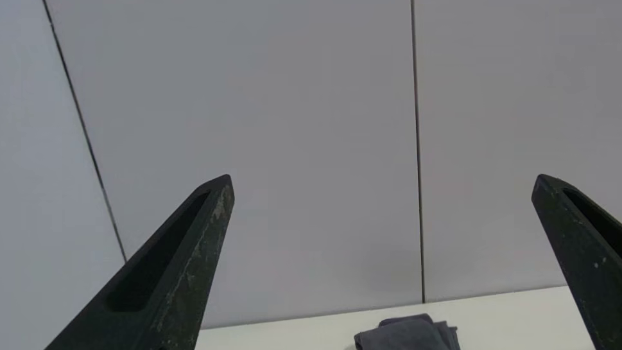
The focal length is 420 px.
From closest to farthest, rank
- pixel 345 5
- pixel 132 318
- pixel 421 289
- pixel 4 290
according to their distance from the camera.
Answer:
pixel 132 318 < pixel 4 290 < pixel 345 5 < pixel 421 289

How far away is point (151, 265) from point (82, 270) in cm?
46.8

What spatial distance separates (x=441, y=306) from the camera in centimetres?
58.1

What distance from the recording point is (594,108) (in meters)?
0.501

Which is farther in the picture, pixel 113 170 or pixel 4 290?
pixel 113 170

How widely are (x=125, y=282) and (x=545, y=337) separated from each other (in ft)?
1.808

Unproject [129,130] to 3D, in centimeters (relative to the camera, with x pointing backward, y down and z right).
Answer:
(-52.9, -5.3, -22.0)

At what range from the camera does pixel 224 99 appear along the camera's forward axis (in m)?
0.515

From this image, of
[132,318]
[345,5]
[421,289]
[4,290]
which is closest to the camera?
[132,318]

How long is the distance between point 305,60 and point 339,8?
69 mm

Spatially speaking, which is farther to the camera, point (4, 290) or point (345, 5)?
point (345, 5)

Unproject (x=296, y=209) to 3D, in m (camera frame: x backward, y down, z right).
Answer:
(-0.556, 0.046, -0.018)

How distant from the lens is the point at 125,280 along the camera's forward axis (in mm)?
84

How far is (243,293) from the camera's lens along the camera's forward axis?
597 mm

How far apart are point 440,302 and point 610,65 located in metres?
0.385

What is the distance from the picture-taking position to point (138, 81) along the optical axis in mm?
510

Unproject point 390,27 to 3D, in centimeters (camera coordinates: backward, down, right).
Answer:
(-48.1, -17.0, 9.3)

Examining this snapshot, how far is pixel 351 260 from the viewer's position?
0.576 metres

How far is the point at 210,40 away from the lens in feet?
1.619

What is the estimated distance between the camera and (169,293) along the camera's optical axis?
8.0 centimetres

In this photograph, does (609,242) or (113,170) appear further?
(113,170)

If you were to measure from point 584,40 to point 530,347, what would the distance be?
0.379m

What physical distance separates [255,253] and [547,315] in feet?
1.339
